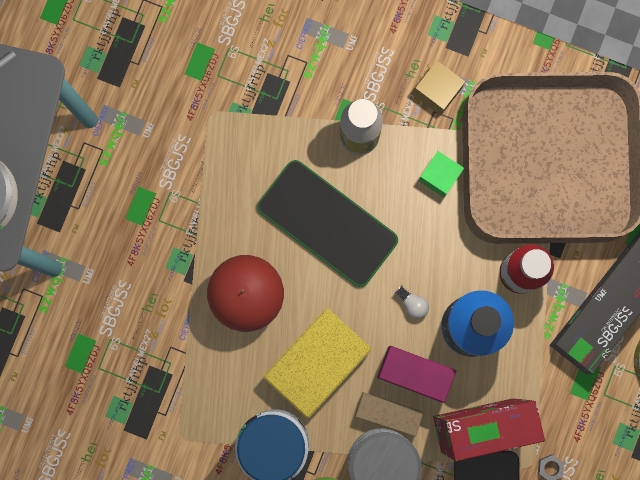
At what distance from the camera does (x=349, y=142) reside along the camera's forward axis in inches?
59.17

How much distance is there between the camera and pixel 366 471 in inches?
55.92

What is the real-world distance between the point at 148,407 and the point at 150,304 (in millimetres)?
114

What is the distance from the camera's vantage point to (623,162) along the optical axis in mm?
1559

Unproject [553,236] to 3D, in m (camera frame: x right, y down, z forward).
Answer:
(0.250, -0.004, 1.492)

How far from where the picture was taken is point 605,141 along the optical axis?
61.49 inches

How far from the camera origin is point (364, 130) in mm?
1454

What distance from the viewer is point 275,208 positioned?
155.0 centimetres

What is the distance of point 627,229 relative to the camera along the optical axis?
1508mm

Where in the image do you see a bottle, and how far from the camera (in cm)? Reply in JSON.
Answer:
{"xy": [477, 324], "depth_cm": 140.0}

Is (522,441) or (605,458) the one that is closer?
(522,441)

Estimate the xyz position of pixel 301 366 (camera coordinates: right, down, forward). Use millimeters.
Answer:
(-20, 137, 1509)

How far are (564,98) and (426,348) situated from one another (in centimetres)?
32.2

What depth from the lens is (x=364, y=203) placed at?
61.37 inches

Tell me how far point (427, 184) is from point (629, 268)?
9.37 inches

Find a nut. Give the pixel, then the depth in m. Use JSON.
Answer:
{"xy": [558, 471], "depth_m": 1.518}

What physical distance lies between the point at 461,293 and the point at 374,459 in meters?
0.231

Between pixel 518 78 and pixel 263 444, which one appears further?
pixel 518 78
